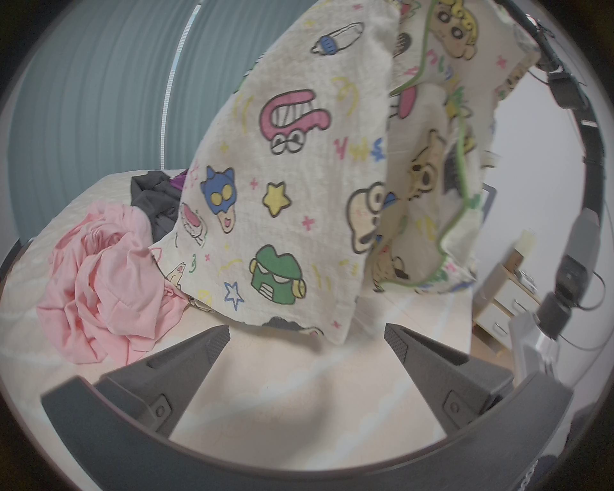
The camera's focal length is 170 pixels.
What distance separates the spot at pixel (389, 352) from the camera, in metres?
That's 0.166 m.
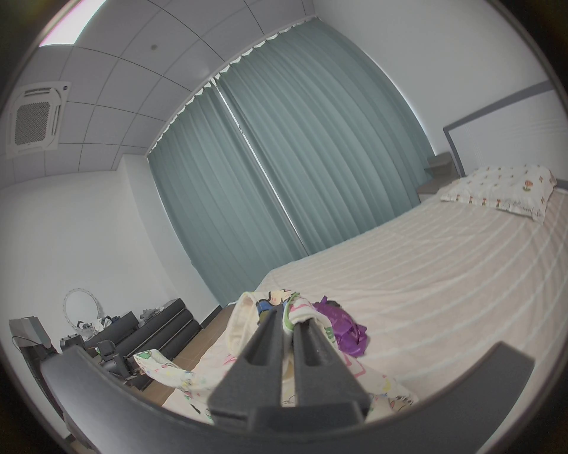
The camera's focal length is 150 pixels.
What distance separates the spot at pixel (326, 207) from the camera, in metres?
That's 1.412 m.
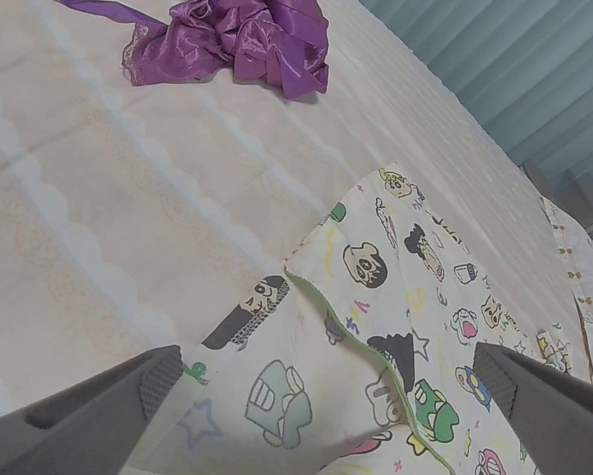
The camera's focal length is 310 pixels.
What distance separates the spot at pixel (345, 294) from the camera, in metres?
That's 0.202 m.
